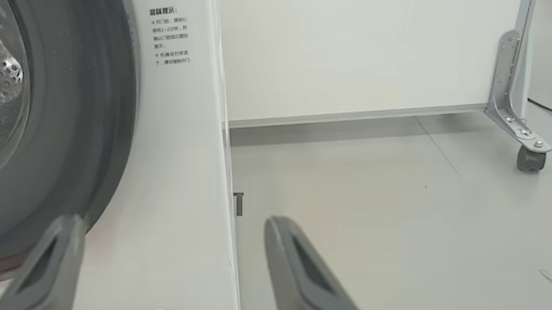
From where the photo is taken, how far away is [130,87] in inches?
13.22

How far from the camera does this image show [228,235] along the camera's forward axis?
0.46 meters

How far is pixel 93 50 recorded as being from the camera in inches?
12.62

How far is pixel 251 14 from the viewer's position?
952 mm

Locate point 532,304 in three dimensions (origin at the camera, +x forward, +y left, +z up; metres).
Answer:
(0.705, -0.344, -0.207)

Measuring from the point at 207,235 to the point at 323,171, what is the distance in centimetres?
58.6

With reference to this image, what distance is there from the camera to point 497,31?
1.03 m

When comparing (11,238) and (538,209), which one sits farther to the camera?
(538,209)

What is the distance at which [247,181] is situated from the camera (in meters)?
0.98

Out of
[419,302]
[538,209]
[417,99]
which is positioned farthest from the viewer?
[417,99]

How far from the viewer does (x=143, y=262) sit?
459mm

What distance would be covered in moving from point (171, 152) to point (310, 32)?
2.094 feet

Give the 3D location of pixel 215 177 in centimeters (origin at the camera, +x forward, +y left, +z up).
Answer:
(42.5, 5.4, -1.9)

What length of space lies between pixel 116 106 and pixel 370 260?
0.55 metres

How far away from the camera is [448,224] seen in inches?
34.04

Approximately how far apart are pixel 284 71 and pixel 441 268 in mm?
488

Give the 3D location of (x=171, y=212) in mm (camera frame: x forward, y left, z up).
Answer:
(435, 99, -53)

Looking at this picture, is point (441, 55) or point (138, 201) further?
point (441, 55)

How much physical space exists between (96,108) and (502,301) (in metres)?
0.63

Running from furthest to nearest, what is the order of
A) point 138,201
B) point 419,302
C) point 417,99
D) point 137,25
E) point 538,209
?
point 417,99 > point 538,209 > point 419,302 > point 138,201 > point 137,25

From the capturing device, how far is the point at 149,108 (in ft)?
1.27

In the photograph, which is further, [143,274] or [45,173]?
[143,274]

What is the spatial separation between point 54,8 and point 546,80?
1375mm
